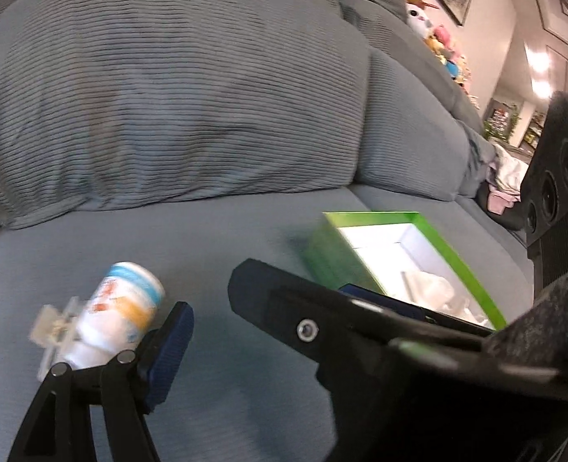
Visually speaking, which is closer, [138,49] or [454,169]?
[138,49]

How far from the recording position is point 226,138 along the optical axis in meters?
0.306

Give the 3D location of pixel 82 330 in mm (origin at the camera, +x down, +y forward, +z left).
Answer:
(69, 125, 141)

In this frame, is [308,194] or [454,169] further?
[454,169]

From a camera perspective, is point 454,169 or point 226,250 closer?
point 226,250

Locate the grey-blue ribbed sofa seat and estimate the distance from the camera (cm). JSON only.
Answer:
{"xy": [226, 384], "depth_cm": 17.0}

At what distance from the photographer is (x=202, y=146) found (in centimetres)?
29.8

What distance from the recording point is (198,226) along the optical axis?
12.12 inches

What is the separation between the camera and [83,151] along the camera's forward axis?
0.722 ft

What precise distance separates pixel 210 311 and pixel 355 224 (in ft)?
0.647

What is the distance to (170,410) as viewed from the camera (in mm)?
139

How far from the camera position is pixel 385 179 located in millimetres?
563

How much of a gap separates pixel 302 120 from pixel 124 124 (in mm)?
249

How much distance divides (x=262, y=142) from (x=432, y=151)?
21.08 inches

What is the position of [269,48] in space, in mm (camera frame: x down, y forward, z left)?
(-244, 272, 15)

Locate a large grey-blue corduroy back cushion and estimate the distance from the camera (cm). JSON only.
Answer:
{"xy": [168, 108], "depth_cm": 25.1}

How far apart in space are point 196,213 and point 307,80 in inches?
9.91

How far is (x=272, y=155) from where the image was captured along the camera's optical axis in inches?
14.03

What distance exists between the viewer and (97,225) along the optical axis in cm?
26.0
